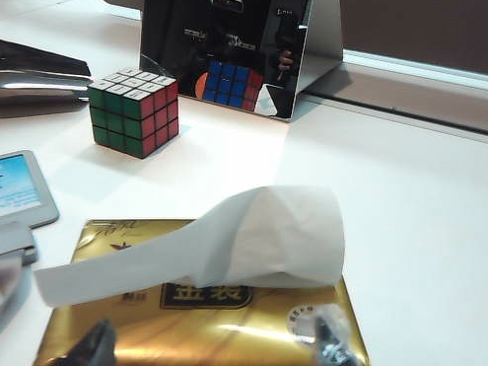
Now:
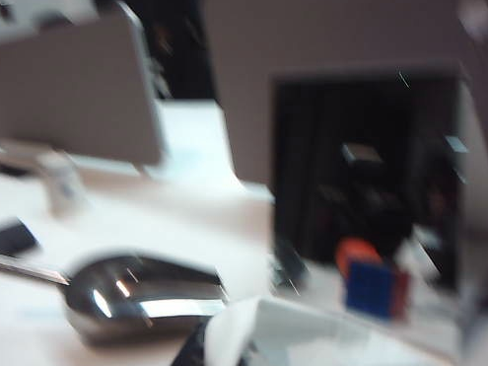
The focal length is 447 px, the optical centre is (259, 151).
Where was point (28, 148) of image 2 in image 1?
out of view
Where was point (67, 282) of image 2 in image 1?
out of view
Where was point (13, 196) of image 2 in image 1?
out of view
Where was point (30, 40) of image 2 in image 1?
out of view
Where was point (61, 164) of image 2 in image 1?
out of view
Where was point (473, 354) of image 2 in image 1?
[300, 118]
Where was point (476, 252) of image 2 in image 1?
[311, 60]
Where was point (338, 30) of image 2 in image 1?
out of view
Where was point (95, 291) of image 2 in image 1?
out of view
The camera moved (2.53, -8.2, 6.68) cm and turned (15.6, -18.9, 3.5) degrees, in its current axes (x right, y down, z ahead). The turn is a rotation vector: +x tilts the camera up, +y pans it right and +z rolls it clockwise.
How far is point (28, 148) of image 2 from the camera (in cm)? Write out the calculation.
Same point in image 1: out of view, so can't triangulate
Estimated depth ~ 128.8 cm
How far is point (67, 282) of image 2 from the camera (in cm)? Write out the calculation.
Same point in image 1: out of view, so can't triangulate
Estimated depth ~ 47.2 cm
